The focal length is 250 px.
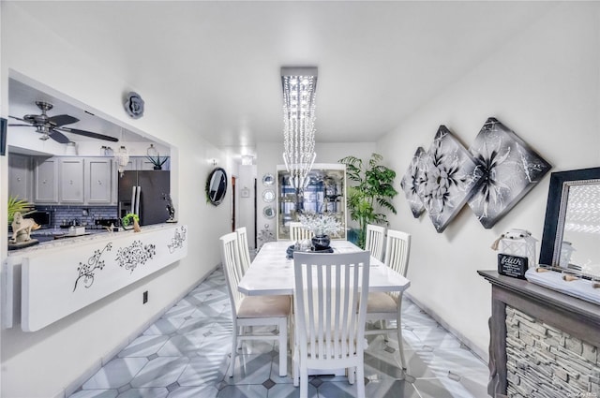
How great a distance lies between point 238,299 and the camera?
2.10 m

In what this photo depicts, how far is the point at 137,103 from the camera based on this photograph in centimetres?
234

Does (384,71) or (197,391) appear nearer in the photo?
(197,391)

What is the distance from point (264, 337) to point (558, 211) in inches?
78.5

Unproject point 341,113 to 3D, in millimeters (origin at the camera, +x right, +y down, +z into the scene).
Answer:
(525, -1073, 3145)

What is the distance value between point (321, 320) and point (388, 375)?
950 mm

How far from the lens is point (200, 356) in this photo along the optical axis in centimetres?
214

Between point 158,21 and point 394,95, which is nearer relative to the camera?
point 158,21

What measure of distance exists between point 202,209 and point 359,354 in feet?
11.2

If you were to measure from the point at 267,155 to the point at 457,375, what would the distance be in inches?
156

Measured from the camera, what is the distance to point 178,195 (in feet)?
10.7

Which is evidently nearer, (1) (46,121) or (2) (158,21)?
(2) (158,21)

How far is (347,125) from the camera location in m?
3.65

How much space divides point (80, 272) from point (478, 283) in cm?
298

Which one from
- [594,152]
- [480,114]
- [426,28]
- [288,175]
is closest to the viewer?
[594,152]

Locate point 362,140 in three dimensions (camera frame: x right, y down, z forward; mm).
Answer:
(1122, -1063, 4500)

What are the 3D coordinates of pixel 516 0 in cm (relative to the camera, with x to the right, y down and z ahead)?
(119, -110, 138)

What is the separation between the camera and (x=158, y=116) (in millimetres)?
2811

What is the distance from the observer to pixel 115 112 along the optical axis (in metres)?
2.15

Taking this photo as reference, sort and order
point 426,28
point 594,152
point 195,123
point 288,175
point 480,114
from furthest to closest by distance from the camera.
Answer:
point 288,175 → point 195,123 → point 480,114 → point 426,28 → point 594,152

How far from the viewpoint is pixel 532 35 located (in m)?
1.60

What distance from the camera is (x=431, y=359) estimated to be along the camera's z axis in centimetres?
206

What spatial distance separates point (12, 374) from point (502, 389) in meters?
2.72
